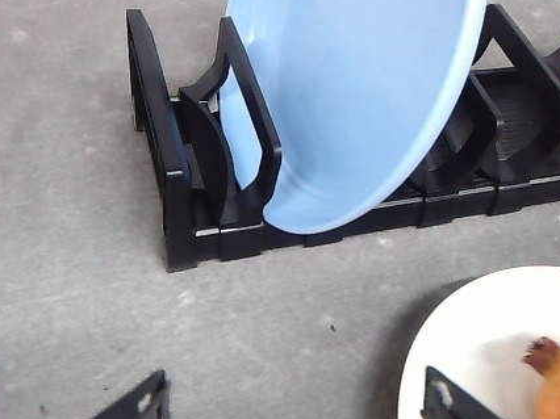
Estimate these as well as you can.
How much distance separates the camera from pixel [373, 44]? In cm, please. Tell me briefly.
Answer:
Roughly 30.5 cm.
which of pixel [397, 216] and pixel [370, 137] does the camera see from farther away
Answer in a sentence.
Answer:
I think pixel [397, 216].
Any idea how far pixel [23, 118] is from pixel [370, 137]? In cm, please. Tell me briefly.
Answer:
~22.4 cm
